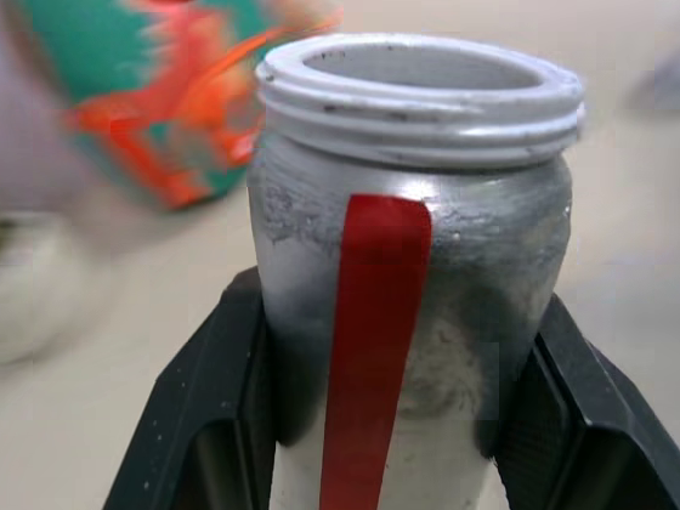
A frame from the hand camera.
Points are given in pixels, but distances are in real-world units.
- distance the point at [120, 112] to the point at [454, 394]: 38.2 centimeters
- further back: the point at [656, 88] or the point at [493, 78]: The point at [656, 88]
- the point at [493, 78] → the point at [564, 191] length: 2.3 centimeters
